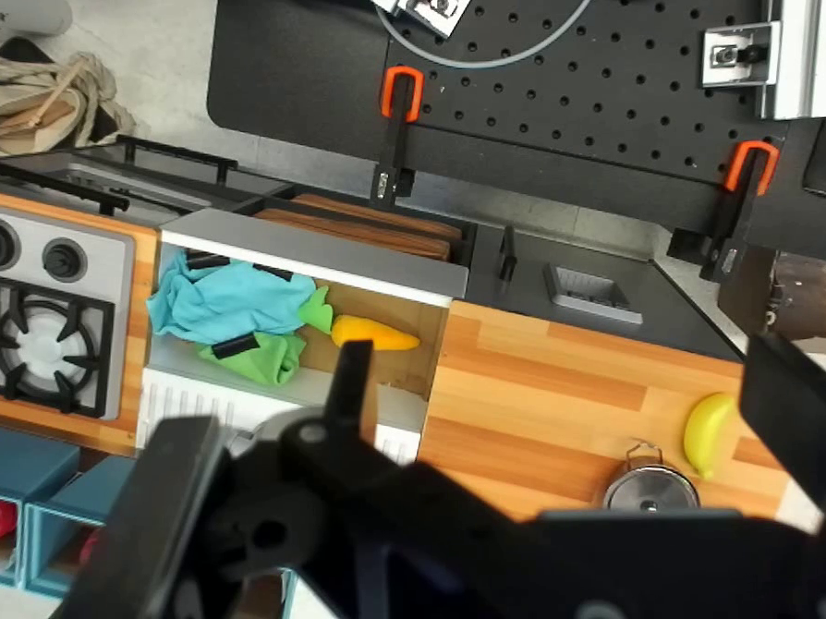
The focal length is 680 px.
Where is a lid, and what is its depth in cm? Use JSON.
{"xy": [650, 491], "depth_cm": 73.9}
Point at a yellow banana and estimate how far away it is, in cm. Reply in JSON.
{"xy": [711, 412], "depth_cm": 70.9}
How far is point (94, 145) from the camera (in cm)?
126.6
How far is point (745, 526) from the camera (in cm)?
9.4
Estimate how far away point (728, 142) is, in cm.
53.0
